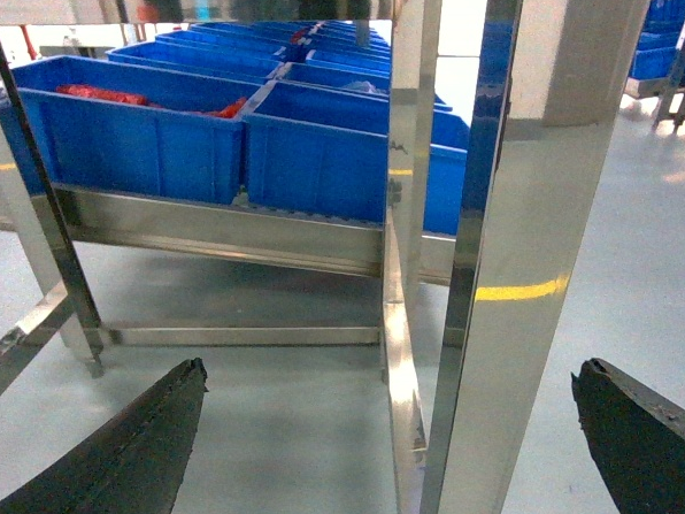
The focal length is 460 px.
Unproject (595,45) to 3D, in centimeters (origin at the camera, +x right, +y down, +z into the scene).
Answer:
(7.8, -6.5, 14.1)

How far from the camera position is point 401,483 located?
0.494m

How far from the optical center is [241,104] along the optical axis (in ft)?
3.451

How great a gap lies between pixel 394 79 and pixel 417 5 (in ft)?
0.303

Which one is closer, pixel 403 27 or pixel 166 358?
pixel 403 27

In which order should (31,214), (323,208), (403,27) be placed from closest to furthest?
(403,27), (31,214), (323,208)

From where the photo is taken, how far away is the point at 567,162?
158 mm

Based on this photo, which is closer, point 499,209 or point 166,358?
point 499,209

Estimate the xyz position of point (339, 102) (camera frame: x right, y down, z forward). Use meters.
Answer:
(-0.007, -0.372, 1.114)

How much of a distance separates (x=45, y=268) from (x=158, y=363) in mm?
279

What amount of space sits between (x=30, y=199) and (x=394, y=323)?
597 millimetres

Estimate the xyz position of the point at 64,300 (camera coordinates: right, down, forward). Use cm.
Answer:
(-47.2, 7.5, 77.6)

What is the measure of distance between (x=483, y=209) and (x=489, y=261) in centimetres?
2.2

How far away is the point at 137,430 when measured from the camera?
0.076 metres

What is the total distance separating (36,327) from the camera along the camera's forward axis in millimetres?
718

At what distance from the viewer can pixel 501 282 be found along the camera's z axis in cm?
18.2

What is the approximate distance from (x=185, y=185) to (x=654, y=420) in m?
0.872

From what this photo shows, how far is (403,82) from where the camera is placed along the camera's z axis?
0.617 metres

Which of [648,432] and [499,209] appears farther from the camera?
[499,209]

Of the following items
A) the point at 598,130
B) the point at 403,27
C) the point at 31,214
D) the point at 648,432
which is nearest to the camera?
the point at 648,432

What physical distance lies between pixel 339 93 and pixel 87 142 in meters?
0.558

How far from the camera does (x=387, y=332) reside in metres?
0.713

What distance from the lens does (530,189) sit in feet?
0.536
